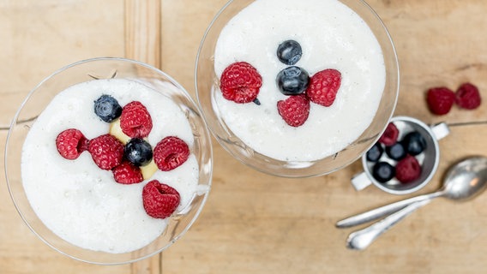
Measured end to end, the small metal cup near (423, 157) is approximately 7 cm.
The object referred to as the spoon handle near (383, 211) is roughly 7 cm long.
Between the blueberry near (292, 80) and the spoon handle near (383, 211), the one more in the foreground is the blueberry.
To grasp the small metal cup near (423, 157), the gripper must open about 4 cm.
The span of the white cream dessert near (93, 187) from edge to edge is 9 cm.
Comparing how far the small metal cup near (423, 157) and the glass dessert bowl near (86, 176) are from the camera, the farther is the small metal cup.
